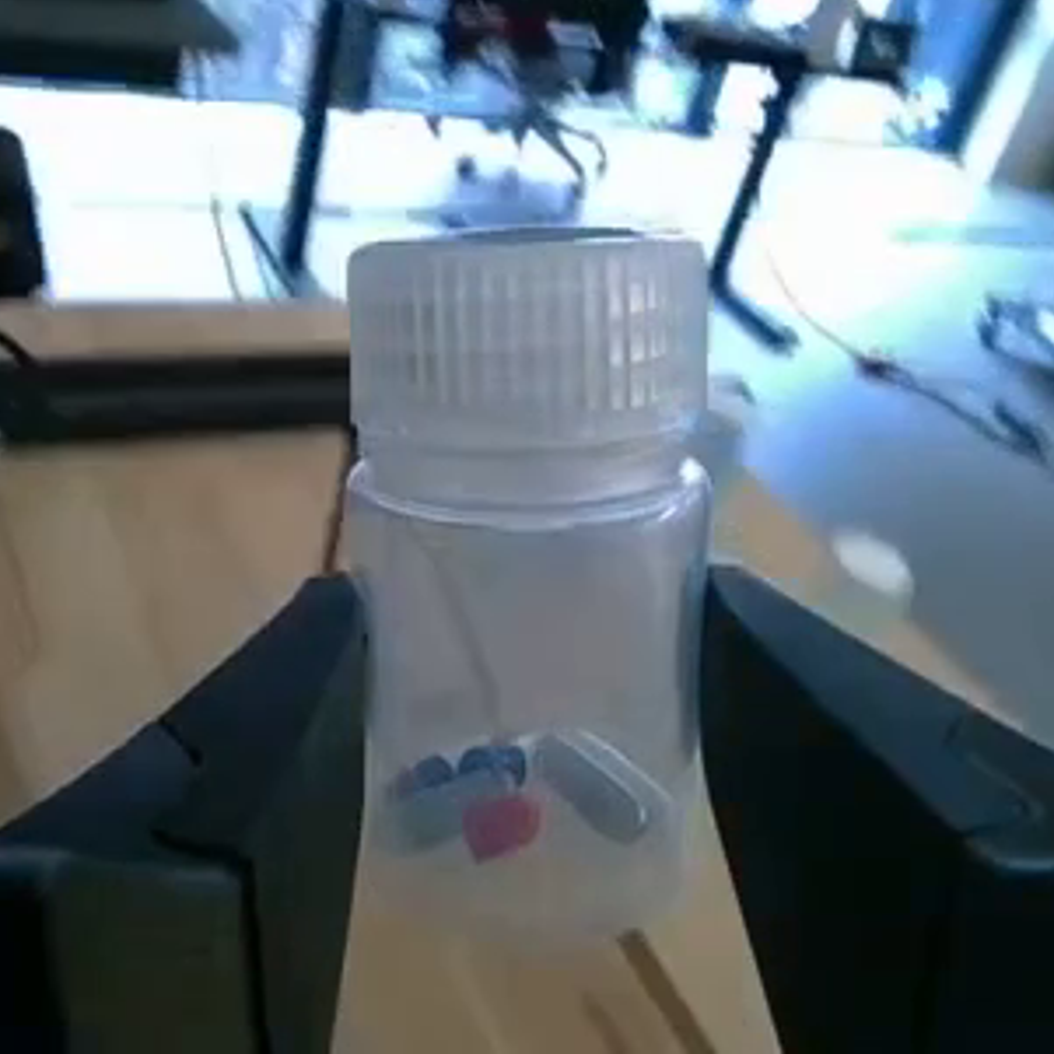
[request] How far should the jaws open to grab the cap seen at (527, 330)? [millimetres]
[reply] 18 millimetres
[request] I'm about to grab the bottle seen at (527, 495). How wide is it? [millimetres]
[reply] 30 millimetres
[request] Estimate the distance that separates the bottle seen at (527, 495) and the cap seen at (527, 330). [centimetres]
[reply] 1.4 centimetres
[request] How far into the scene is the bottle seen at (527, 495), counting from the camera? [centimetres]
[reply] 9.6 centimetres
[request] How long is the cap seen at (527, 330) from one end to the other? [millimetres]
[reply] 31 millimetres
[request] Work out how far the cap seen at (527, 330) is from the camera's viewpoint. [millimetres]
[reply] 92 millimetres
